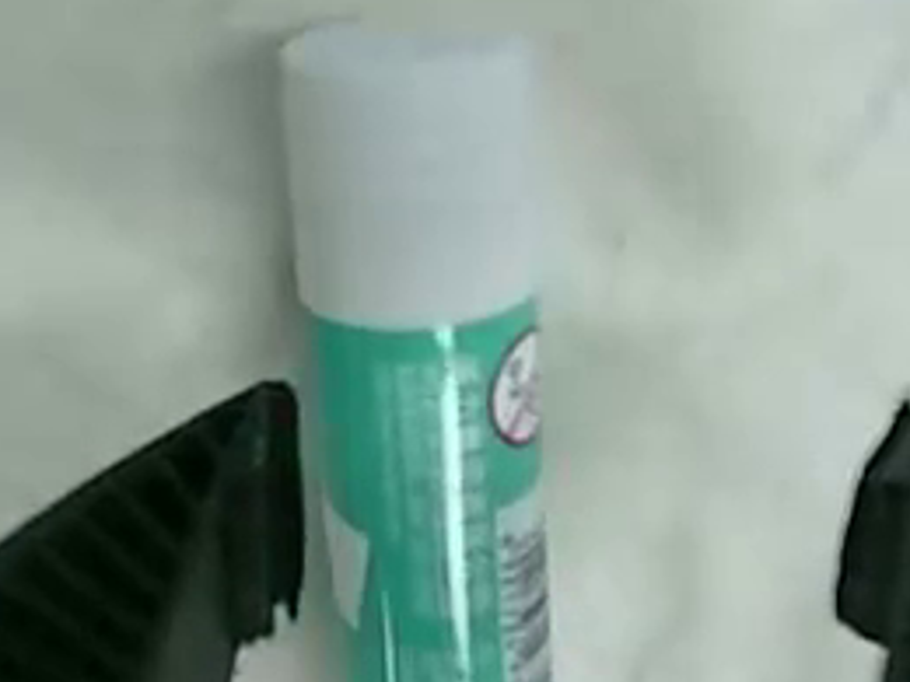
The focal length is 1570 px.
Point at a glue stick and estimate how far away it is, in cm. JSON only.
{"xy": [404, 127], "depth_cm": 12.6}
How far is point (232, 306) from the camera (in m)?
0.148
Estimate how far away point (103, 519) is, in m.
0.115
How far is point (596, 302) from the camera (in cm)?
14.6
